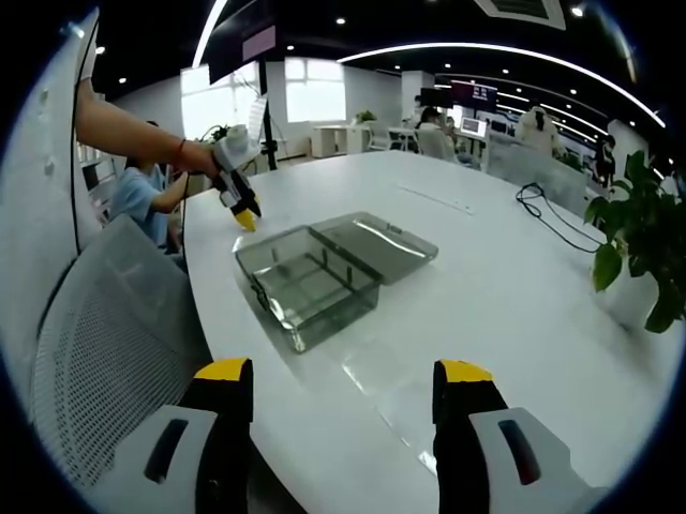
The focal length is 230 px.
Estimate the camera's range to pixel (373, 299). Tell me briefly.
Close to 0.240 m.

Estimate the camera's range to pixel (242, 236). Tell me briefly.
Close to 0.407 m.

Estimate the camera's range to pixel (300, 266). Tell me briefly.
Close to 0.323 m.

